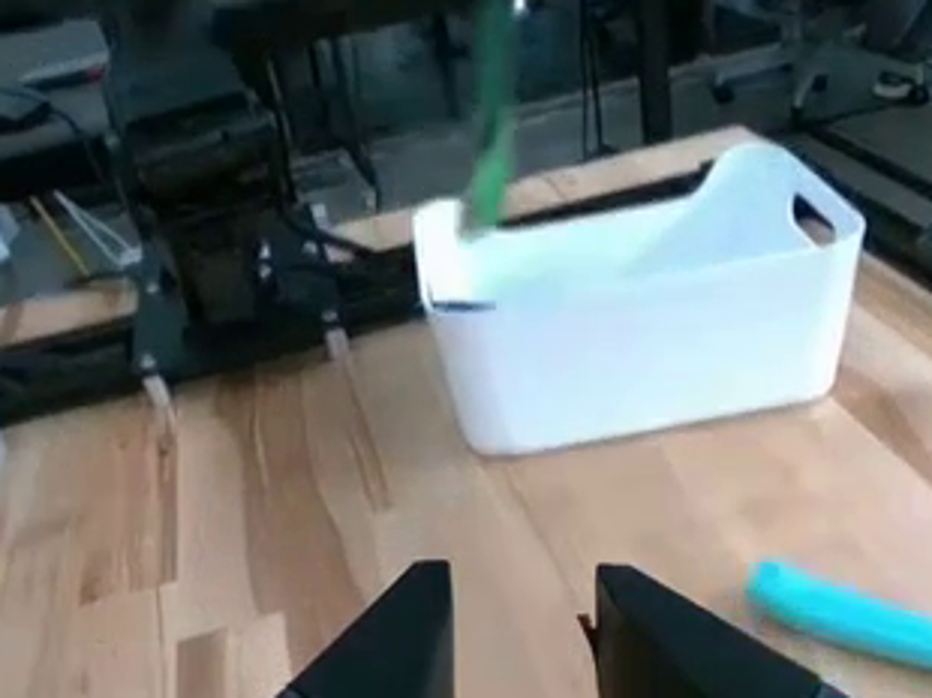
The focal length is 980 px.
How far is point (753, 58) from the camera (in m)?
3.245
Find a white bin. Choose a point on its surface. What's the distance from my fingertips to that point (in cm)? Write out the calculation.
Where the fingertips would meet: pixel (537, 594), depth: about 10.9 cm
White bin: pixel (641, 320), depth: about 41.8 cm
Ahead = object depth - fingertip depth = 41.8 - 10.9 = 30.9 cm
Right of the fingertips: about 7.5 cm
Down from the fingertips: about -6.5 cm
Distance = sqrt(ahead^2 + right^2 + down^2) = sqrt(30.9^2 + 7.5^2 + (-6.5)^2) = 32.5 cm
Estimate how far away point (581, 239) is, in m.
0.530
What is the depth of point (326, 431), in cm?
50.6
